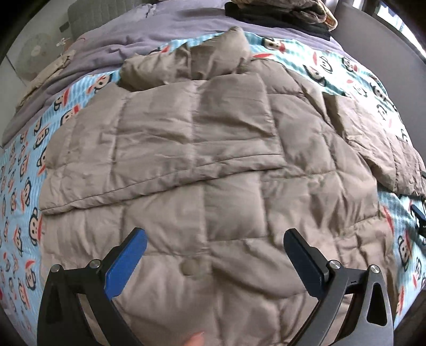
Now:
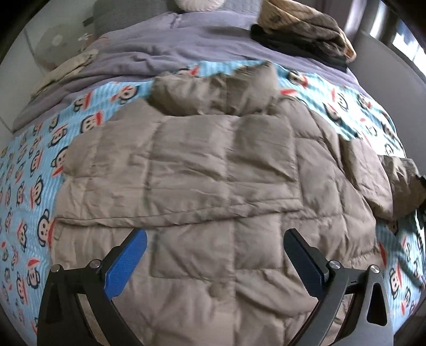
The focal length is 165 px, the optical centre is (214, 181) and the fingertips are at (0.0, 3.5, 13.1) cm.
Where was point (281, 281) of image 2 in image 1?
[267, 252]
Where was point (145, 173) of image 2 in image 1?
[112, 148]
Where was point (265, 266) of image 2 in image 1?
[245, 235]
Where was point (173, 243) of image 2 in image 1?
[139, 216]
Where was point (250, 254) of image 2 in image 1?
[226, 220]
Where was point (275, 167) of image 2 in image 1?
[247, 122]
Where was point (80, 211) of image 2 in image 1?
[58, 199]
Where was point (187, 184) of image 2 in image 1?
[151, 151]
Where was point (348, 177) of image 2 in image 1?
[338, 132]
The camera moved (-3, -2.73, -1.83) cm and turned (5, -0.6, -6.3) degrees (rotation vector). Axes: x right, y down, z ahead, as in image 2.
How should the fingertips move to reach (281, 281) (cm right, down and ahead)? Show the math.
Match in image 1: (267, 252)
Lens distortion: too large to triangulate
Depth by eye ≈ 13.6 cm
Right of the camera ≈ 6.8 cm
Down from the camera ≈ 10.3 cm
Offset = (right, down, depth) - fingertips = (6.8, 10.3, 13.6) - (0.0, 3.5, 13.1) = (6.8, 6.8, 0.5) cm
Is that point where the fingertips would close? no
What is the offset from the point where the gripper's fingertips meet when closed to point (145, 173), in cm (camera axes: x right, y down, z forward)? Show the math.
Match in image 1: (112, 148)
Lens distortion: too large to triangulate
Depth by eye ≈ 18.0 cm
Right of the camera ≈ -8.0 cm
Down from the camera ≈ -1.0 cm
Offset = (right, down, depth) - fingertips = (-8.0, -1.0, 18.0) - (0.0, 3.5, 13.1) = (-8.0, -4.5, 4.9) cm
Is that point where the fingertips would close? no
